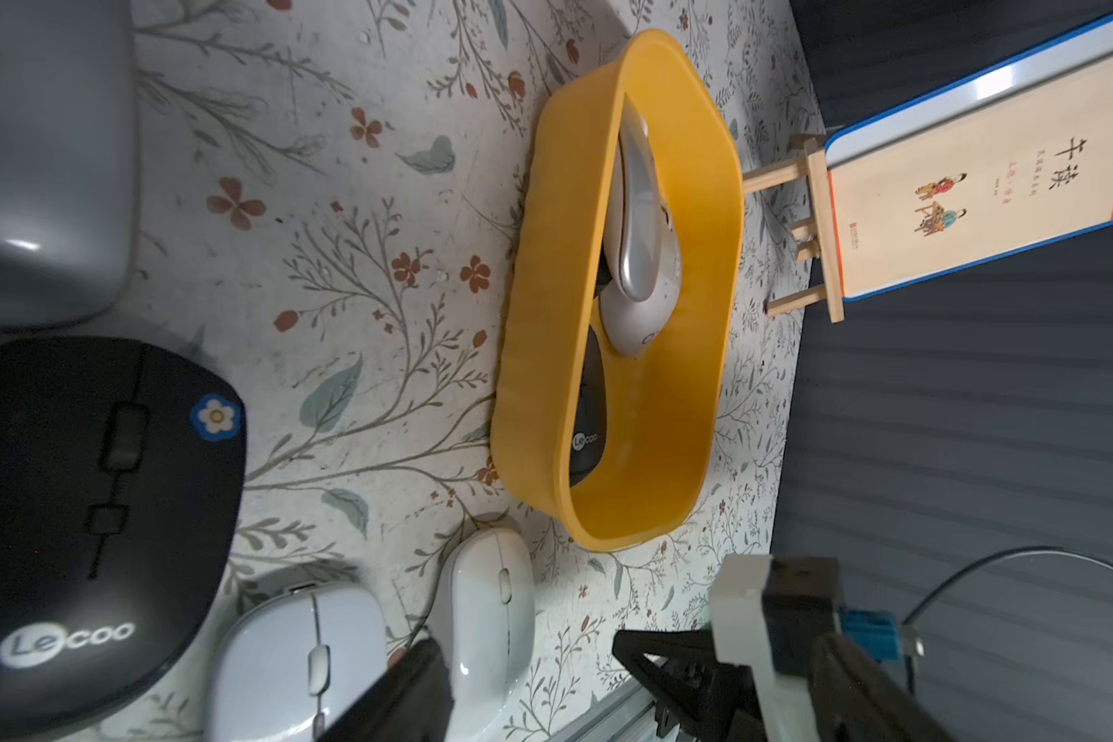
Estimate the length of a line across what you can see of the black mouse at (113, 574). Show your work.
Actual size: about 8.9 cm
Opposite edges: (113, 338), (113, 711)
Apparent size = 711 - 338 = 373 px
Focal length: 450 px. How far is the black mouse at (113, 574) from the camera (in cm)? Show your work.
Depth = focal length * actual size / apparent size = 450 * 8.9 / 373 = 10.7 cm
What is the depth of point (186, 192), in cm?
13.4
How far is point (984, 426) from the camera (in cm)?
65.7
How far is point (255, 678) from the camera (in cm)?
14.3
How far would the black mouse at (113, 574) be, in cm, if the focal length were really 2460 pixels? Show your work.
Depth = focal length * actual size / apparent size = 2460 * 8.9 / 373 = 58.7 cm
